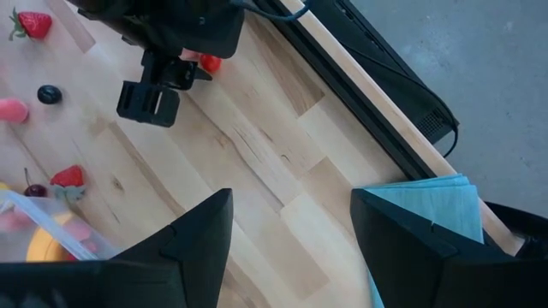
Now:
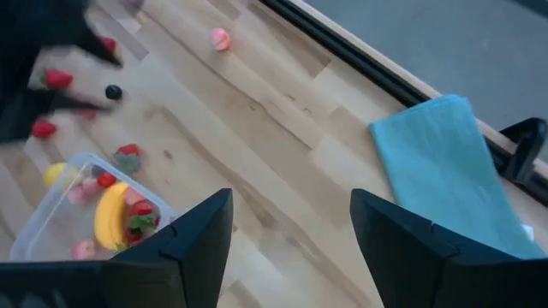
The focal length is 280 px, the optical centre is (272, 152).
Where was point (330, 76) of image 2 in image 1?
[319, 116]
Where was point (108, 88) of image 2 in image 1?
[41, 90]
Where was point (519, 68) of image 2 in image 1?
[536, 60]
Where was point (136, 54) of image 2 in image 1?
[80, 42]
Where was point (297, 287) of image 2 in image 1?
out of view
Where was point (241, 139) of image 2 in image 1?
[203, 179]
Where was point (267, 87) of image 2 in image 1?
[241, 118]
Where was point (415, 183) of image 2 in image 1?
hidden
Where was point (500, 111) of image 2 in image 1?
[502, 107]
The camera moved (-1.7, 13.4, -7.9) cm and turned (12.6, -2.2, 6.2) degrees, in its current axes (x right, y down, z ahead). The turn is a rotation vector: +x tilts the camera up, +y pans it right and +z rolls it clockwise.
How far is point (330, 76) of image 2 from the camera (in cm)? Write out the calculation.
Same point in image 1: (319, 116)
Lens distortion: small
Without the rotation = (319, 116) rotated by (-12.6, 2.2, -6.2) degrees = (329, 172)
Parallax in y = 172 − 76 = 96 px
Pixels from centre = 172 − 152 = 20 px
Depth = (focal length × move down − pixels from centre × move ahead) ÷ parallax = (280 × 13.4 − 20 × (-7.9)) ÷ 96 = (3752 − (-158)) ÷ 96 = 3910 ÷ 96 = 40.7 cm
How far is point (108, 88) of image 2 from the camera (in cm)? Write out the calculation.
Same point in image 1: (41, 90)
Lens distortion: small
Without the rotation = (41, 90) rotated by (-12.6, 2.2, -6.2) degrees = (60, 177)
Parallax in y = 177 − 88 = 89 px
Pixels from centre = 177 − 152 = 25 px
Depth = (focal length × move down − pixels from centre × move ahead) ÷ parallax = (280 × 13.4 − 25 × (-7.9)) ÷ 89 = (3752 − (-197.5)) ÷ 89 = 3949.5 ÷ 89 = 44.4 cm
